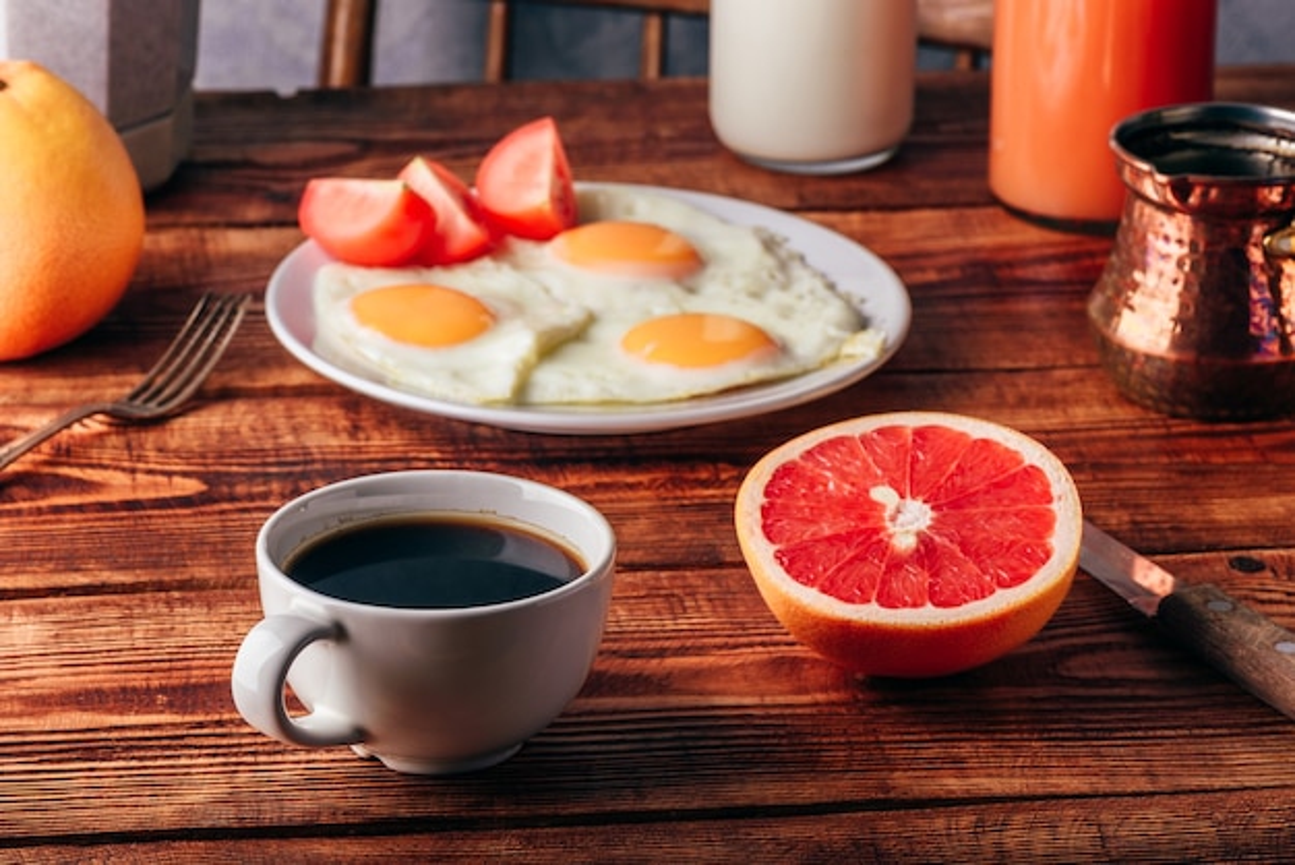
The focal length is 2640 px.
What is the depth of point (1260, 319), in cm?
94.0
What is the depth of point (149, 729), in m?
0.79
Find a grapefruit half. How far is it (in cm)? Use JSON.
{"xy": [909, 541], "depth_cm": 79.9}
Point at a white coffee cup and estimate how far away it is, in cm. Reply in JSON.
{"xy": [427, 648], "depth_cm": 71.8}
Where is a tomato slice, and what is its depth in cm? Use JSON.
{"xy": [367, 220], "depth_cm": 105.2}
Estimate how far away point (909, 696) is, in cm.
80.5
